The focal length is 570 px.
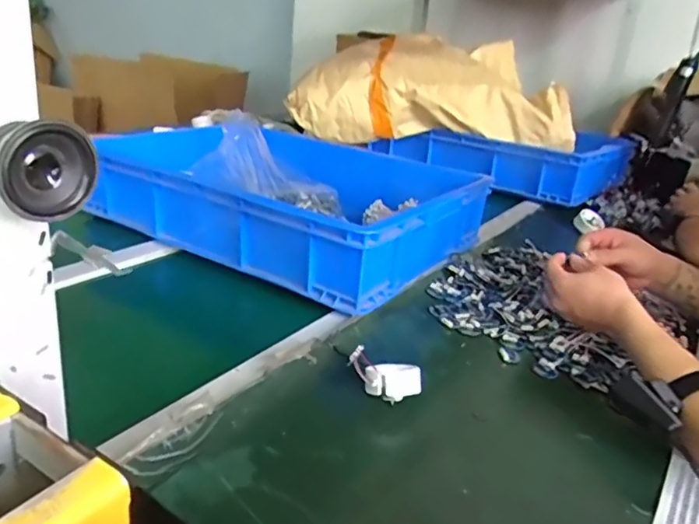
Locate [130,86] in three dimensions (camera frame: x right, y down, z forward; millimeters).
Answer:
(-901, -722, 2358)

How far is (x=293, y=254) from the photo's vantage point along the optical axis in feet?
2.52

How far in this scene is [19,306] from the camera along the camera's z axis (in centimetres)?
34.4

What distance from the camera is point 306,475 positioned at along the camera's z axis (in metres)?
0.48

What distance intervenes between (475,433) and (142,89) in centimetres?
221.6

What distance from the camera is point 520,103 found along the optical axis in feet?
4.51

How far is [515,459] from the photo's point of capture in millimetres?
548

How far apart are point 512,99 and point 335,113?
42.6 cm

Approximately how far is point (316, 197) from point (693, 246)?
28.25 inches

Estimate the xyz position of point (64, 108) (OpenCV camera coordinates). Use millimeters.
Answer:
(-1203, -650, 2424)

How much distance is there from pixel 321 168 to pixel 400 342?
61.6 centimetres

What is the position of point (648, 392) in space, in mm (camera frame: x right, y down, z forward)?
(285, 125, 548)

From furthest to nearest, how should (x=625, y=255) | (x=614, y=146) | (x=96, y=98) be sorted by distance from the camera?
1. (x=96, y=98)
2. (x=614, y=146)
3. (x=625, y=255)

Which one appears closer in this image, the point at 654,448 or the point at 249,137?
the point at 654,448

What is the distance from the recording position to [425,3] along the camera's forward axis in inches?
83.62

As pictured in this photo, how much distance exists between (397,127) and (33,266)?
114.4 cm

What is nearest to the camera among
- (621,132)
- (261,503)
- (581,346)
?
(261,503)

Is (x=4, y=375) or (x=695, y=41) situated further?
(x=695, y=41)

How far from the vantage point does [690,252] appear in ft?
3.58

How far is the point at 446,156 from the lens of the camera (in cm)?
145.1

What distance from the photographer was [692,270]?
30.90 inches

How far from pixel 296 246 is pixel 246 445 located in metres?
0.32

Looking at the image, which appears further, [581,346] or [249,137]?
[249,137]
